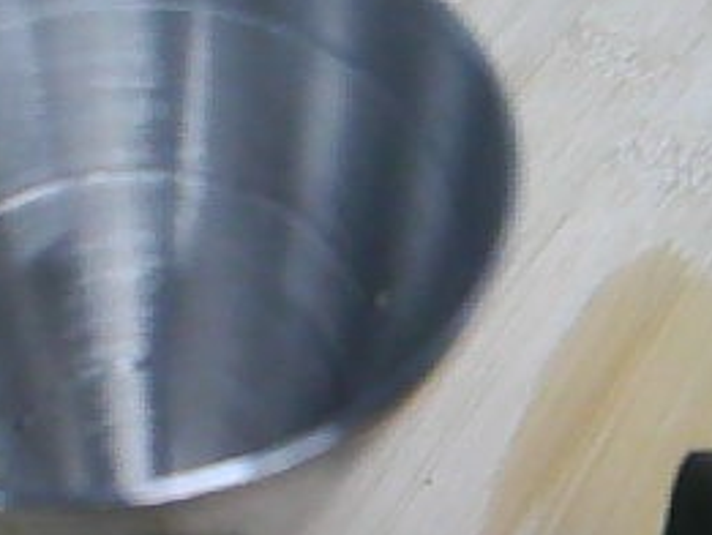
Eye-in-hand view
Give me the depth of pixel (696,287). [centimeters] 22.0 centimeters.
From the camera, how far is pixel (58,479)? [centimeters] 10.8 centimeters.
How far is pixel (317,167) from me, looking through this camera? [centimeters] 9.3 centimeters.
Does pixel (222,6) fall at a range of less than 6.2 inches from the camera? Yes.
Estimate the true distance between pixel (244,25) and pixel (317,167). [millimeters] 11 millimeters.
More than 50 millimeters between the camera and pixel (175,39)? Yes.
